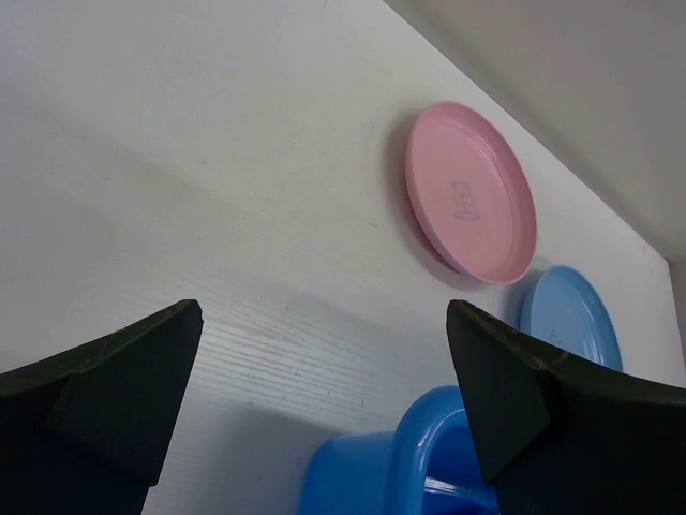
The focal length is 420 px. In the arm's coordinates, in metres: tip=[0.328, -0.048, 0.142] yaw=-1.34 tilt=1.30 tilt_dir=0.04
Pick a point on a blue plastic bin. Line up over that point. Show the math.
Blue plastic bin: at (418, 469)
Where the gripper would land: (209, 355)
Error right in the picture ~ 0.054 m
Error up in the picture ~ -0.057 m
Picture right, in the arm's axes = (cos(yaw), sin(yaw)) = (cos(-1.34), sin(-1.34)) = (0.229, -0.973)
Picture up, in the arm's axes = (-sin(yaw), cos(yaw)) = (0.973, 0.229)
Move = error right * picture right + error up * picture up = 0.054 * (0.229, -0.973) + (-0.057) * (0.973, 0.229) = (-0.043, -0.066) m
Goal = tip + move = (0.328, -0.048) + (-0.043, -0.066) = (0.285, -0.114) m
Distance to move = sqrt((-0.043)**2 + (-0.066)**2) = 0.079 m
Lined up already (within 0.02 m)? 0.079 >= 0.02, so no
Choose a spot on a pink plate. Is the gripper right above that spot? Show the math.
Pink plate: at (470, 193)
Where the gripper would land: (209, 355)
Error right in the picture ~ 0.258 m
Error up in the picture ~ 0.190 m
Picture right, in the arm's axes = (cos(yaw), sin(yaw)) = (cos(-1.34), sin(-1.34)) = (0.229, -0.973)
Picture up, in the arm's axes = (-sin(yaw), cos(yaw)) = (0.973, 0.229)
Move = error right * picture right + error up * picture up = 0.258 * (0.229, -0.973) + 0.190 * (0.973, 0.229) = (0.244, -0.208) m
Goal = tip + move = (0.328, -0.048) + (0.244, -0.208) = (0.572, -0.256) m
Distance to move = sqrt(0.244**2 + (-0.208)**2) = 0.321 m
Lined up (within 0.02 m)? 0.321 >= 0.02, so no
